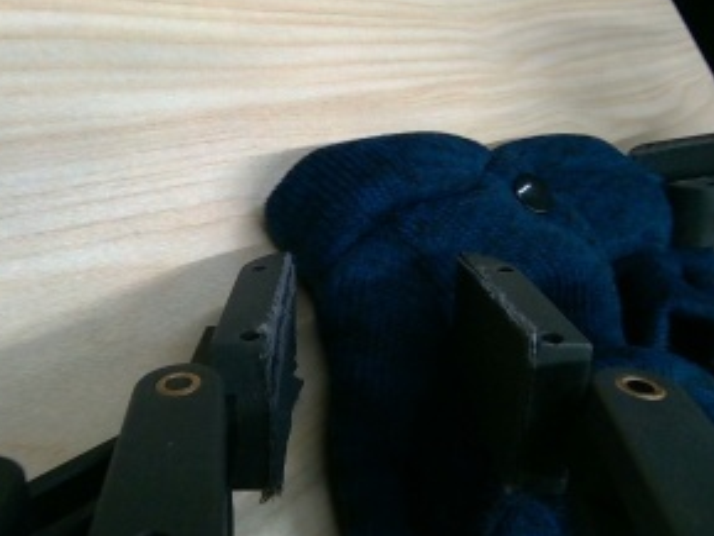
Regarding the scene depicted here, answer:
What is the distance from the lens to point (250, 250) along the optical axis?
10.9 centimetres

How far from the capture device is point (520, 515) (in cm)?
9.1

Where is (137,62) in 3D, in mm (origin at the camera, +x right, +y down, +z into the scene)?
(-48, -45, 114)

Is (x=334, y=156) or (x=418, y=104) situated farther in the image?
(x=418, y=104)

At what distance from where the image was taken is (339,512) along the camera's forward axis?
10.8 cm

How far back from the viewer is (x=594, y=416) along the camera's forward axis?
67mm

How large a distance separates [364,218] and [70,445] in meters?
0.063

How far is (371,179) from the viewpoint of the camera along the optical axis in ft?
0.332

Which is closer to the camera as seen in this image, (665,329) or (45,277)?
(45,277)

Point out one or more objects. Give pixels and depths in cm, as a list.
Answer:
- garment [399, 238]: 10.1 cm

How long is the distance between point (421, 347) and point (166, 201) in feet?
0.191

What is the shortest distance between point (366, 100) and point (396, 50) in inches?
1.13

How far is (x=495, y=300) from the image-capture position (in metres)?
0.082

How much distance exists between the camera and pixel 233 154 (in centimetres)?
12.1

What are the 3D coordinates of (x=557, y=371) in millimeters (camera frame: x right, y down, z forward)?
(26, 13, 71)

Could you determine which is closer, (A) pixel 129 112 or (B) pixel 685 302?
(A) pixel 129 112

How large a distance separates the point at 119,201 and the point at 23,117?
23 millimetres

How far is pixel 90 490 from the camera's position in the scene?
2.44 inches
